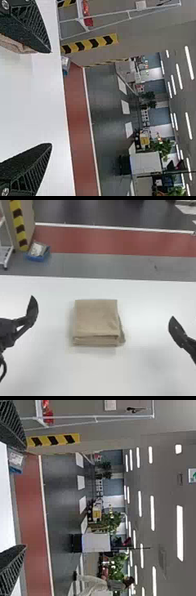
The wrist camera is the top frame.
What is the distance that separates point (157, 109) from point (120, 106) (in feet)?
23.804

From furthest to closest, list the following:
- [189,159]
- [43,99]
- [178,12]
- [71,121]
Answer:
[189,159] > [71,121] > [178,12] > [43,99]

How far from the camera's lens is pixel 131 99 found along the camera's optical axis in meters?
10.259

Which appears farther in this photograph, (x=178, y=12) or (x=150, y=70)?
(x=150, y=70)

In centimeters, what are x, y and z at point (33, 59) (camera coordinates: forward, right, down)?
(48.6, -16.7, -10.1)

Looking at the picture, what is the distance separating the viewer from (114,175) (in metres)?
4.146

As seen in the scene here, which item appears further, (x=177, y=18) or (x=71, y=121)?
(x=71, y=121)

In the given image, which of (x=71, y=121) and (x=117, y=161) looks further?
(x=117, y=161)

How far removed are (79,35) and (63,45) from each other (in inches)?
10.11

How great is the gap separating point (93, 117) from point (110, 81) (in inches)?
95.38

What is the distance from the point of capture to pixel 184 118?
863.0cm

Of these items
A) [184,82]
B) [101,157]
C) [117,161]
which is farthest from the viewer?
[184,82]

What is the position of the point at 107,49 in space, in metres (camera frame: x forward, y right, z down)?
(2.508, 0.138, -0.687)

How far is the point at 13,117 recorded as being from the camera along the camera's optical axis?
389mm

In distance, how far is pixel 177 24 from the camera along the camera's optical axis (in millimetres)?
1991

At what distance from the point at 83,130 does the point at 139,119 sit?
9935mm

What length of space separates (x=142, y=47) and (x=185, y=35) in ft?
2.025

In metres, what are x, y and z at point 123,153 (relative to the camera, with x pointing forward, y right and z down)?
(5.528, 0.817, 1.737)

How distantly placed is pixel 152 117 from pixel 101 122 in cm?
977.1

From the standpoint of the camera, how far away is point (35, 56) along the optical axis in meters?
0.499

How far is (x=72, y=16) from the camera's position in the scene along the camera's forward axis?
242.3cm

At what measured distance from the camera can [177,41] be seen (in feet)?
7.986

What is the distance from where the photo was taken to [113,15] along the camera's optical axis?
2.219 m
